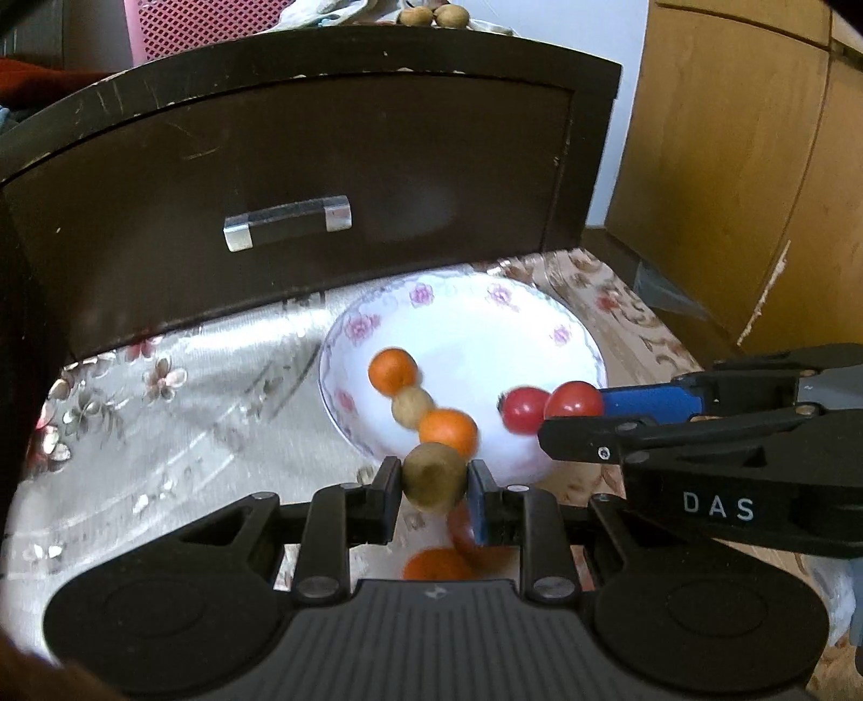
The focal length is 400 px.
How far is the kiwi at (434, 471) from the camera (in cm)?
15.4
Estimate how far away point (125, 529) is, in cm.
18.4
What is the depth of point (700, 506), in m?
0.076
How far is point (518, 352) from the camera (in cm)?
29.0
